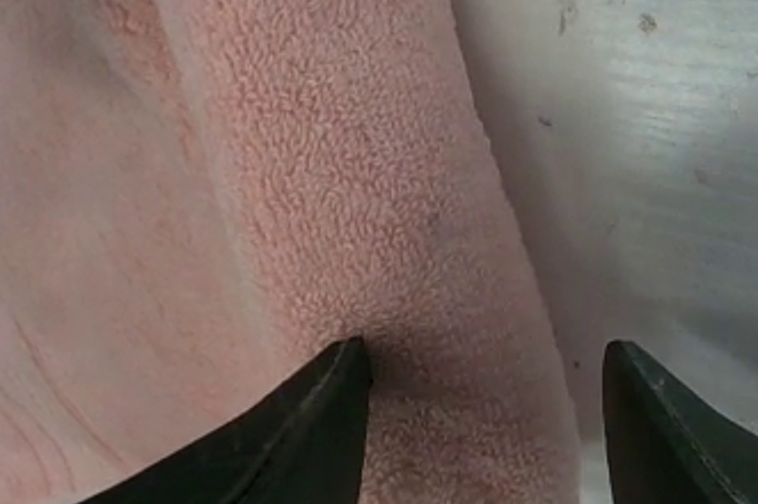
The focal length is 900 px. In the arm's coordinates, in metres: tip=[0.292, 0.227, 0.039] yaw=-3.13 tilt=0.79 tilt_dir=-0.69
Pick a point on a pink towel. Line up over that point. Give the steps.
Pink towel: at (269, 168)
Spot straight below the gripper: (516, 340)
Gap right in the image ≈ -0.034 m
Gap up in the image ≈ 0.030 m
Image right, in the arm's axes = (cos(yaw), sin(yaw)) = (cos(-3.13), sin(-3.13)) = (-1.000, -0.012)
Image up, in the arm's axes = (-sin(yaw), cos(yaw)) = (0.012, -1.000)
Move = gap right * image right + gap up * image up = -0.034 * (-1.000, -0.012) + 0.030 * (0.012, -1.000) = (0.034, -0.030) m
Target = tip + move = (0.292, 0.227) + (0.034, -0.030) = (0.326, 0.197) m
Distance to move = sqrt(0.034^2 + (-0.030)^2) = 0.045 m
Lined up to begin with (within 0.02 m)? 0.045 >= 0.02, so no
